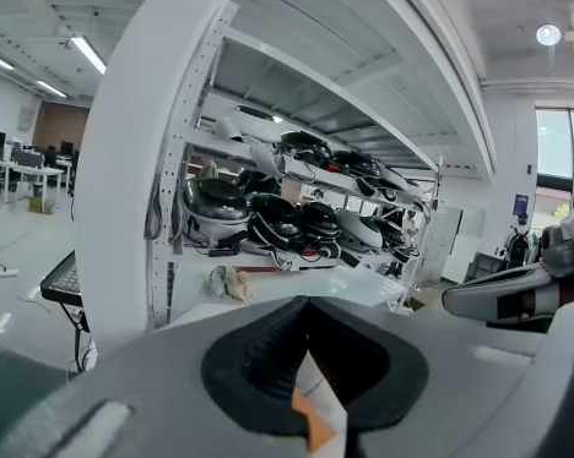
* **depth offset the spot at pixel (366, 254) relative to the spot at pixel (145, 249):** 583mm
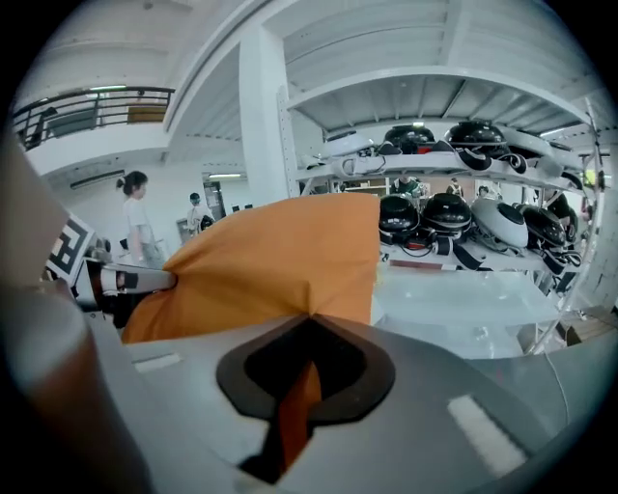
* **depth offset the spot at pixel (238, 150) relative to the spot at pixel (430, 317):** 2475mm
